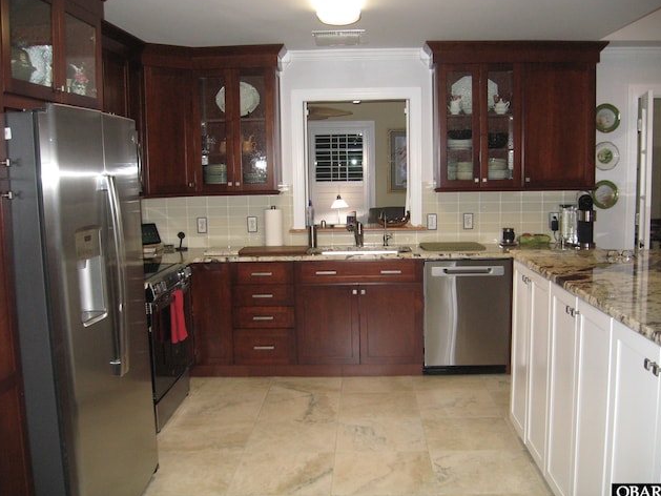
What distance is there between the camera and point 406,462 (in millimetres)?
2922

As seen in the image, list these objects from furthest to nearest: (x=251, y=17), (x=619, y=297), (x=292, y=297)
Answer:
1. (x=292, y=297)
2. (x=251, y=17)
3. (x=619, y=297)

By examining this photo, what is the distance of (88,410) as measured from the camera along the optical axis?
210cm

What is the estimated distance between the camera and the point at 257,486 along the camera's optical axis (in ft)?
8.96

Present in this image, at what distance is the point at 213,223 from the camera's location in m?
4.65

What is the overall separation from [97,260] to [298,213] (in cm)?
254

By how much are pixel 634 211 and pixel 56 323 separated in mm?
4297

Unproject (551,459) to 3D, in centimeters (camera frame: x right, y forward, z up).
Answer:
(97, 251, -93)

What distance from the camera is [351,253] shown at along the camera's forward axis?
4.29 m

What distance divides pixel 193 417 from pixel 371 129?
458 centimetres

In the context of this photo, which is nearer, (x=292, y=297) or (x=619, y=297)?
(x=619, y=297)

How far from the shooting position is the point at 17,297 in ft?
6.38

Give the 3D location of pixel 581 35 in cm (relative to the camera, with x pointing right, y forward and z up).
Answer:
(178, 404, 151)

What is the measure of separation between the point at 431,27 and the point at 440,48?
1.12ft

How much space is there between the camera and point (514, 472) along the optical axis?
2797mm

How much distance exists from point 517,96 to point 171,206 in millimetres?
2810

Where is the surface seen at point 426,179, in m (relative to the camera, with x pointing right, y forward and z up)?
(0.77, 4.57, 0.55)

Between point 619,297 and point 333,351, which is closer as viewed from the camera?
point 619,297

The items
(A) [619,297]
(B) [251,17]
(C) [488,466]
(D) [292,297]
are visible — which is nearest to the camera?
(A) [619,297]

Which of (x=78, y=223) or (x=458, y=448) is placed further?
(x=458, y=448)

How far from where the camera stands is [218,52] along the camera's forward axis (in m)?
4.16

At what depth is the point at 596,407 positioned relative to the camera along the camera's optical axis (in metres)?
1.99

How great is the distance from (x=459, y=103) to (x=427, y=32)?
60 centimetres
